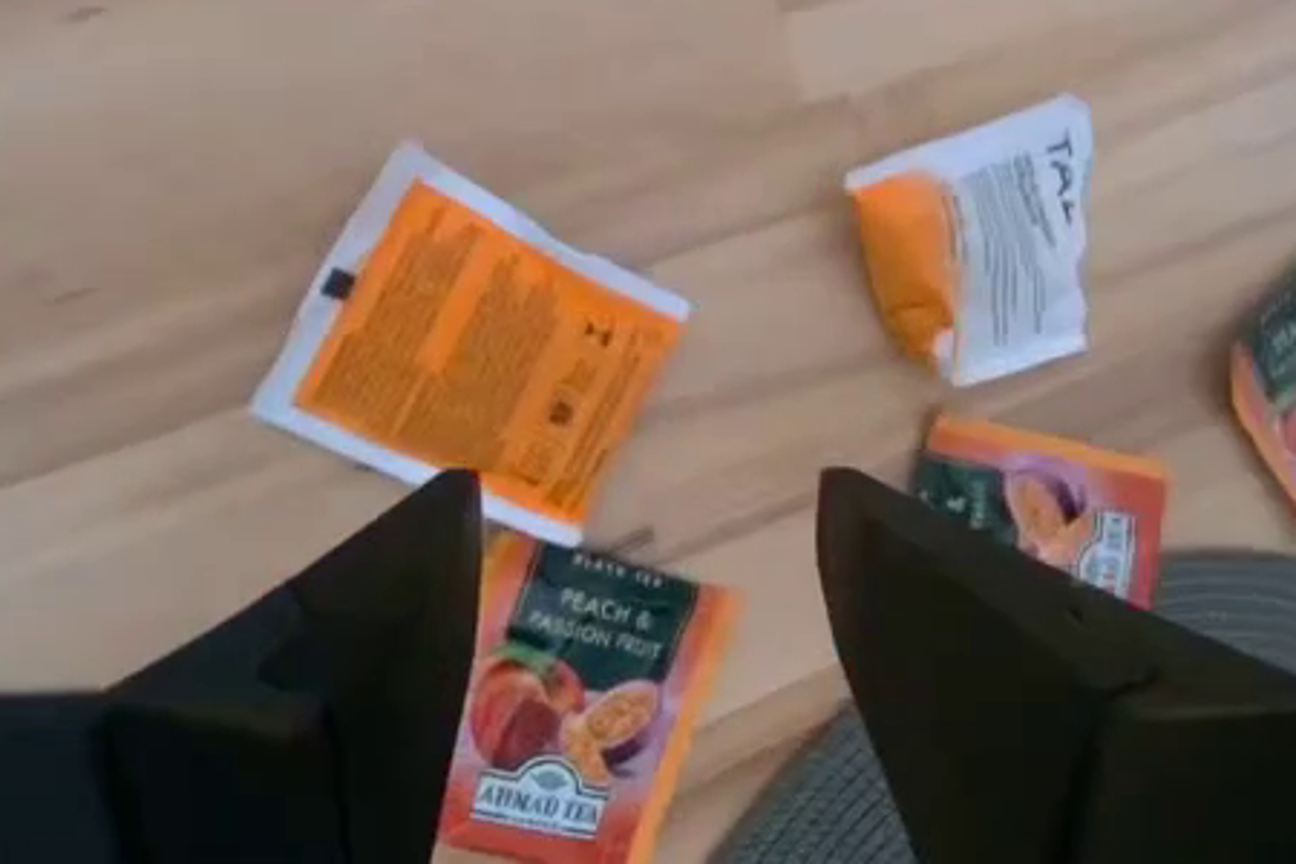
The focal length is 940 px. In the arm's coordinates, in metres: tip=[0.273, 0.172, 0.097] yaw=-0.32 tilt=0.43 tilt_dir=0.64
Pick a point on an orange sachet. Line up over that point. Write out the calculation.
Orange sachet: at (479, 341)
Going straight down, the gripper lands at: (498, 442)
Error right in the image ~ -0.004 m
Error up in the image ~ 0.023 m
Image right, in the arm's axes = (cos(yaw), sin(yaw)) = (cos(-0.32), sin(-0.32)) = (0.949, -0.315)
Image up, in the arm's axes = (-sin(yaw), cos(yaw)) = (0.315, 0.949)
Move = error right * image right + error up * image up = -0.004 * (0.949, -0.315) + 0.023 * (0.315, 0.949) = (0.003, 0.023) m
Goal = tip + move = (0.273, 0.172) + (0.003, 0.023) = (0.276, 0.195) m
Distance to move = sqrt(0.003**2 + 0.023**2) = 0.023 m
Lined up before moving (within 0.02 m)? 0.023 >= 0.02, so no
